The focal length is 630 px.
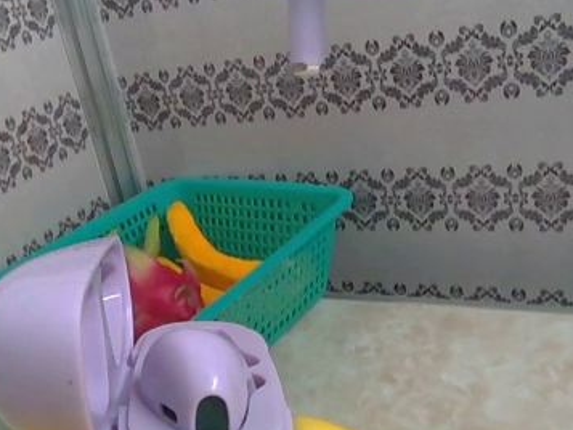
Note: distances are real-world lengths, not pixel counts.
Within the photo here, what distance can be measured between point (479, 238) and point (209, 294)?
27.7cm

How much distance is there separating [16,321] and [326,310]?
582mm

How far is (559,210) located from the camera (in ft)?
2.046

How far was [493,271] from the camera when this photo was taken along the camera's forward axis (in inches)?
26.45

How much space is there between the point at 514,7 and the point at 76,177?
487 mm

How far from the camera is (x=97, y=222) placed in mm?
674

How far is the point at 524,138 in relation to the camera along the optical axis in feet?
1.992

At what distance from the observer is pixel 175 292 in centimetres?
53.4

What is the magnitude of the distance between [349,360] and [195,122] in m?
0.330

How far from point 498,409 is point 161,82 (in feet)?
1.585

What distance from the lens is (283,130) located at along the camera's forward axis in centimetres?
69.2

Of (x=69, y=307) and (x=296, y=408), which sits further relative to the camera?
(x=296, y=408)

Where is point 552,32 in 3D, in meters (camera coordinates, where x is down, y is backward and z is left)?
(-0.153, -0.563, -0.222)

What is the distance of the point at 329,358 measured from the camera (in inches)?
22.13

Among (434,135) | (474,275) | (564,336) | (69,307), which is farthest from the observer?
(474,275)

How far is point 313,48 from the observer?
0.359 ft

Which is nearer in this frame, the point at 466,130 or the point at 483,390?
the point at 483,390

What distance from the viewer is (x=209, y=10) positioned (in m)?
0.661

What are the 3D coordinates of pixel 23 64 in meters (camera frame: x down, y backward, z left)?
(-0.162, -0.648, 0.282)

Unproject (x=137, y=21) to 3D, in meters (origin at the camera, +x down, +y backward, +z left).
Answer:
(-0.218, -0.697, 0.168)

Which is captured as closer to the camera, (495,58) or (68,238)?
(495,58)

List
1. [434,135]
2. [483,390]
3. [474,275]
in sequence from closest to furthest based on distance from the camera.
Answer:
[483,390]
[434,135]
[474,275]

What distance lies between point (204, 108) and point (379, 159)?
0.204 meters
